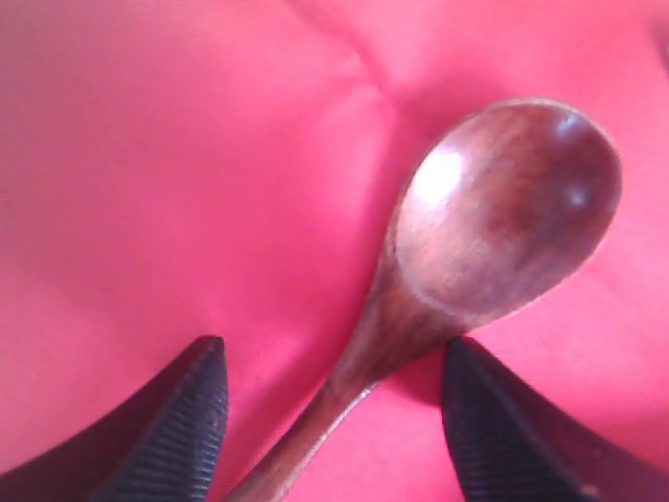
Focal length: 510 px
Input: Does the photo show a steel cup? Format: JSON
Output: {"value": false}
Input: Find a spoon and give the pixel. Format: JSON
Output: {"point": [503, 219]}
